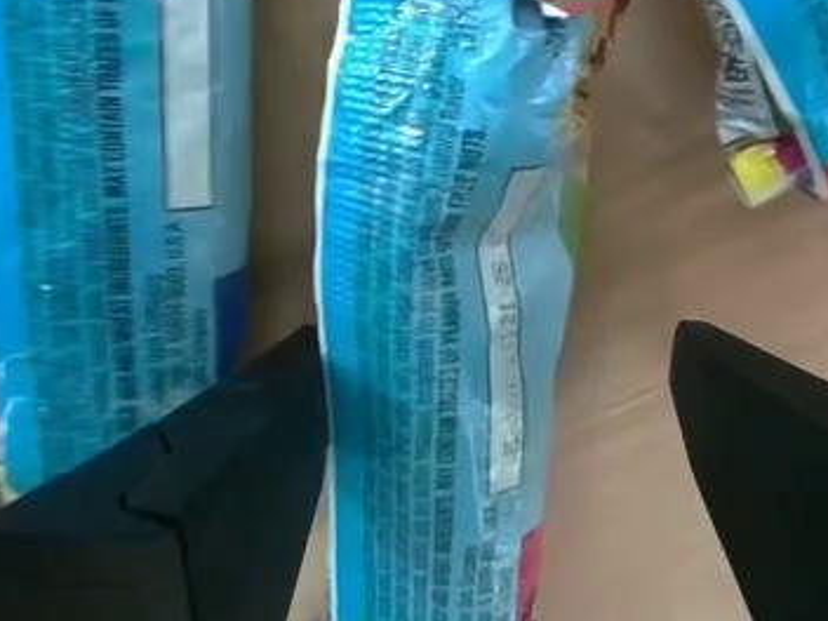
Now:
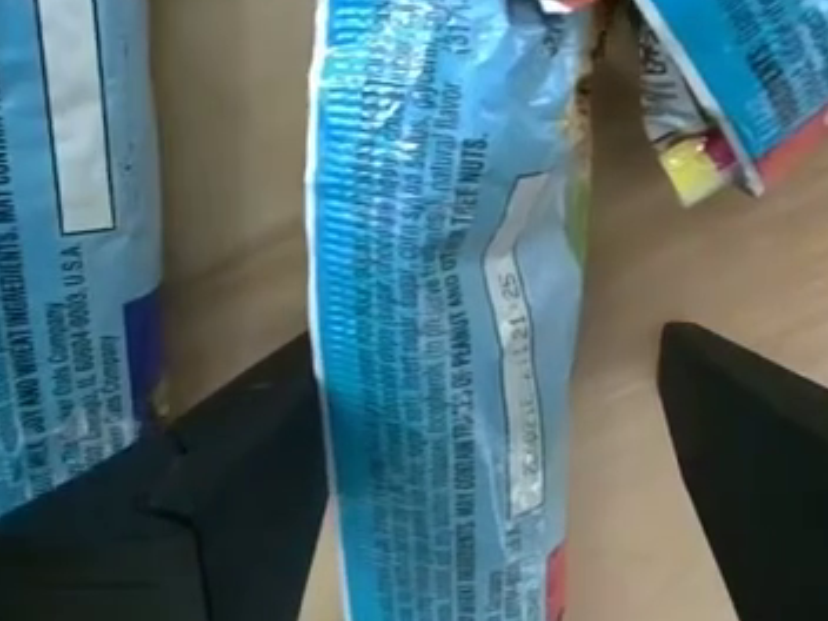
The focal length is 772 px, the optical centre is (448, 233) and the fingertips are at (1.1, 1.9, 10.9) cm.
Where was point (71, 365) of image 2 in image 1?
[164, 335]
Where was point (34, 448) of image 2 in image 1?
[123, 412]
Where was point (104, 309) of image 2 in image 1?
[198, 283]
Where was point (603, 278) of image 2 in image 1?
[646, 273]
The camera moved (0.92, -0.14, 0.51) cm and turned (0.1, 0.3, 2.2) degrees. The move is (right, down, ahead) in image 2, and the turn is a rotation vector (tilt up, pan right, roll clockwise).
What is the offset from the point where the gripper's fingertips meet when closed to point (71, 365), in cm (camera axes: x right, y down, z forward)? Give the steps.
Same point in image 1: (164, 335)
Lens distortion: small
Corrected for the turn = (164, 335) rotated by (-0.1, -0.3, -2.2) degrees = (163, 347)
Parallax in x = 163 - 71 = 92 px
Pixels from centre = 163 - 448 = -285 px
Depth = (focal length × move right - pixels from centre × move ahead) / parallax = (772 × 0.92 - (-285) × 0.51) / 92 = (710.24 - (-145.35)) / 92 = 855.59 / 92 = 9.3 cm
Right of the camera = (x - centre x) × depth / focal length = (71 - 448) × 9.3 / 772 = -4.5 cm
Down from the camera = (y - centre y) × depth / focal length = (365 - 233) × 9.3 / 772 = 1.6 cm
Offset = (right, down, depth) - fingertips = (-4.5, 1.6, 9.3) - (1.1, 1.9, 10.9) = (-5.6, -0.3, -1.6) cm
Would closing now pinch that exact spot? no
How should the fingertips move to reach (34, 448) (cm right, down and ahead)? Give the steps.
Same point in image 1: (123, 412)
Lens distortion: small
Corrected for the turn = (123, 412) rotated by (-0.1, -0.3, -2.2) degrees = (125, 426)
Parallax in x = 125 - 34 = 91 px
Pixels from centre = 125 - 448 = -323 px
Depth = (focal length × move right - pixels from centre × move ahead) / parallax = (772 × 0.92 - (-323) × 0.51) / 91 = (710.24 - (-164.73)) / 91 = 874.97 / 91 = 9.6 cm
Right of the camera = (x - centre x) × depth / focal length = (34 - 448) × 9.6 / 772 = -5.1 cm
Down from the camera = (y - centre y) × depth / focal length = (448 - 233) × 9.6 / 772 = 2.7 cm
Offset = (right, down, depth) - fingertips = (-5.1, 2.7, 9.6) - (1.1, 1.9, 10.9) = (-6.2, 0.8, -1.3) cm
Would closing now pinch that exact spot? no
